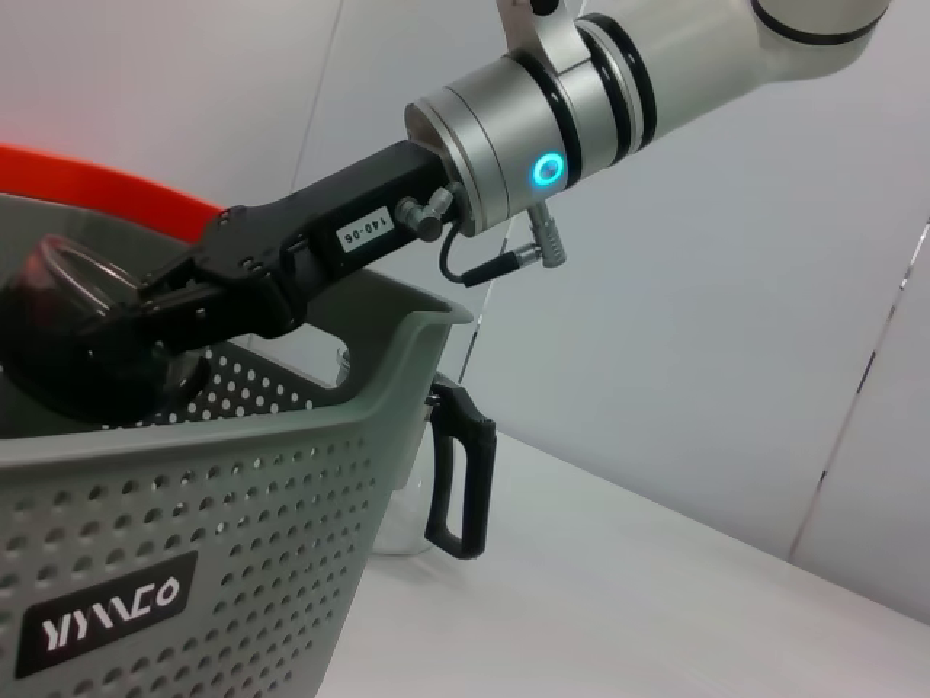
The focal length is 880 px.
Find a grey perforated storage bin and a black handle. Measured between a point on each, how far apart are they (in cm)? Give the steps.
Grey perforated storage bin: at (240, 505), depth ~ 28.4 cm
Black handle: at (457, 420), depth ~ 55.9 cm
Offset across the image ~ 7.0 cm
Depth offset = 55.9 - 28.4 = 27.5 cm
Total distance = sqrt(offset across the image**2 + depth offset**2) = sqrt(7.0**2 + 27.5**2) = 28.4 cm
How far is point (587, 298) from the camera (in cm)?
94.5
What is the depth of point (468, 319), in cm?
36.6
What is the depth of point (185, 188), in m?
0.567
